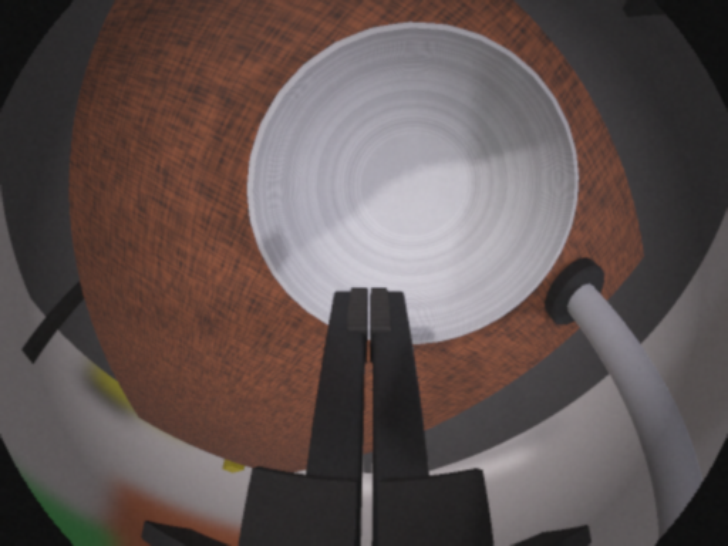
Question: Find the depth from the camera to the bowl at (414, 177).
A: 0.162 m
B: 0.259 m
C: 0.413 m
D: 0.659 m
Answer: A: 0.162 m

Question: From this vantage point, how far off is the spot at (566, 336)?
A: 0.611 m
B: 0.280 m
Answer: B: 0.280 m

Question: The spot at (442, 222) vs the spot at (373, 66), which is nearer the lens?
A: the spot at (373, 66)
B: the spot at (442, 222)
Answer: A: the spot at (373, 66)

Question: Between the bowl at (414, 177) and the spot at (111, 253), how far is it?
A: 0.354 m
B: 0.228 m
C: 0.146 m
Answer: A: 0.354 m

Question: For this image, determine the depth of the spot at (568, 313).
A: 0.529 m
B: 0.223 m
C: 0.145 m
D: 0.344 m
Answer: B: 0.223 m

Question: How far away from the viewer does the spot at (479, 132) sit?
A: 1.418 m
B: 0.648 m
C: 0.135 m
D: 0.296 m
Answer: C: 0.135 m

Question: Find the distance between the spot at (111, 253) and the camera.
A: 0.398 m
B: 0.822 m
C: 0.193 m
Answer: C: 0.193 m

